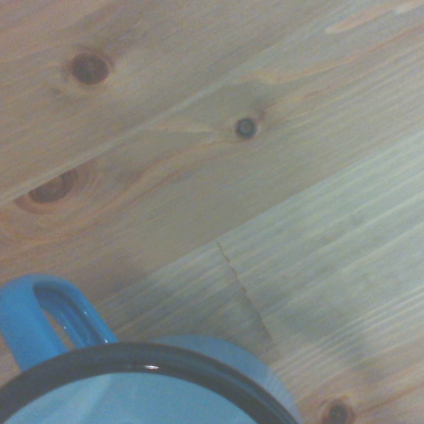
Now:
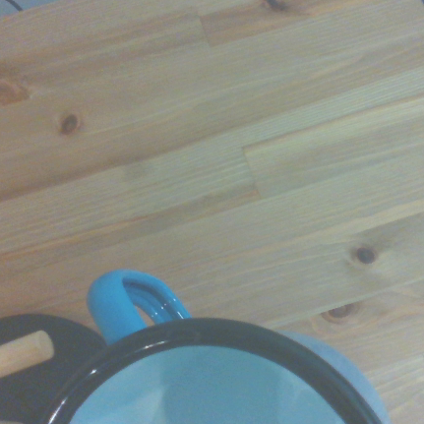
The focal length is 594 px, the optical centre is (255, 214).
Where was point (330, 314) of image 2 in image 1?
[32, 198]
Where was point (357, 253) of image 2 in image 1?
[72, 67]
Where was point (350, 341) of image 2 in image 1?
[78, 243]
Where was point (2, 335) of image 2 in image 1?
out of view
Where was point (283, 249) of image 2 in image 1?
out of view
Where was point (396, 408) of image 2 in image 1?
hidden
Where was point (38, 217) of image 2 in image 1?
out of view
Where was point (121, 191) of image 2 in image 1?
out of view
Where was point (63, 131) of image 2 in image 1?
out of view
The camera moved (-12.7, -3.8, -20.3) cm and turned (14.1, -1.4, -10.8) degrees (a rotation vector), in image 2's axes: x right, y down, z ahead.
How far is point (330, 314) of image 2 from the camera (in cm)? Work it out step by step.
In image 1: (32, 198)
Lens distortion: small
Corrected for the turn = (32, 198) rotated by (-14.1, 1.4, 10.8) degrees = (38, 304)
Shift in x = 38 − 330 = -292 px
Pixels from centre = 38 − 255 = -217 px
Depth = (focal length × move right − pixels from centre × move ahead) ÷ shift = (594 × (-12.7) − (-217) × (-20.3)) ÷ (-292) = (-7543.8 − 4405.1) ÷ (-292) = -11948.9 ÷ (-292) = 40.9 cm
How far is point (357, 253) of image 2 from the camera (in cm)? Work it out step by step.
In image 1: (72, 67)
Lens distortion: small
Corrected for the turn = (72, 67) rotated by (-14.1, 1.4, 10.8) degrees = (110, 187)
Shift in x = 110 − 357 = -247 px
Pixels from centre = 110 − 255 = -145 px
Depth = (focal length × move right − pixels from centre × move ahead) ÷ shift = (594 × (-12.7) − (-145) × (-20.3)) ÷ (-247) = (-7543.8 − 2943.5) ÷ (-247) = -10487.3 ÷ (-247) = 42.5 cm
